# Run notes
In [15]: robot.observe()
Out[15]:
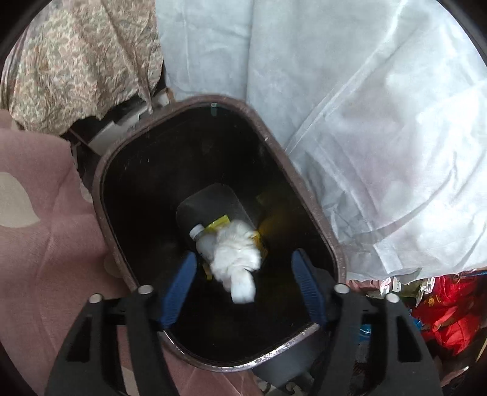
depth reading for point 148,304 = 63 millimeters
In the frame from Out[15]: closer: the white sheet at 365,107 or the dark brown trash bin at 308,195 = the white sheet
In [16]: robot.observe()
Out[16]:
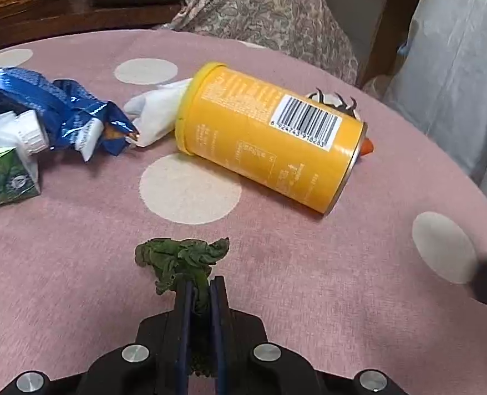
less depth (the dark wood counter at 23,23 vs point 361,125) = point 361,125
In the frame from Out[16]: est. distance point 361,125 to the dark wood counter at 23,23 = 605 millimeters
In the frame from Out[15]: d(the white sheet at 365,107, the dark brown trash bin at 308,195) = 106 millimeters
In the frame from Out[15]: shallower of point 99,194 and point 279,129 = point 99,194
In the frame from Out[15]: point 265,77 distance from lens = 190 millimeters
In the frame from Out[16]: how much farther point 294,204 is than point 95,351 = 97 millimeters
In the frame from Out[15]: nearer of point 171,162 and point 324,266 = point 324,266
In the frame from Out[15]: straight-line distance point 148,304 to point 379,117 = 197 millimeters
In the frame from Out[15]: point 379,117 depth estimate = 113 millimeters
